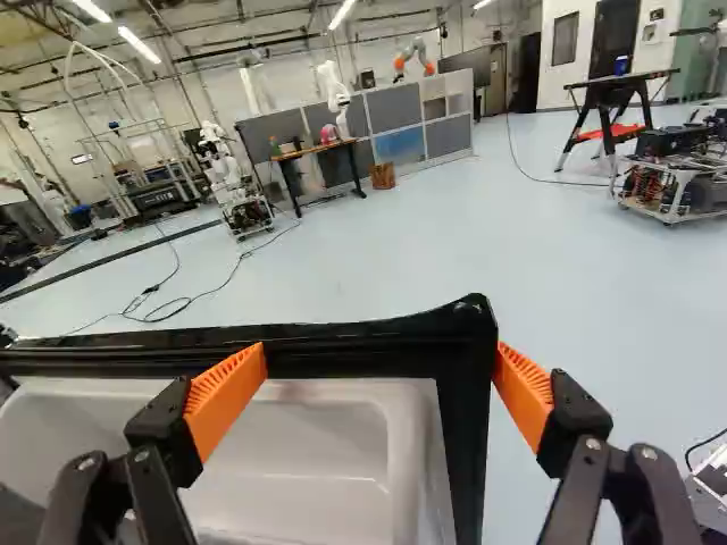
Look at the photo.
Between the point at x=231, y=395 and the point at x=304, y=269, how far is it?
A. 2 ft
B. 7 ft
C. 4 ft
B.
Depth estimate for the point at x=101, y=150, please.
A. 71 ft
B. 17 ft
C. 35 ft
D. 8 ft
B.
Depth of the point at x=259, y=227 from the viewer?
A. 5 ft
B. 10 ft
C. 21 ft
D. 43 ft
B.
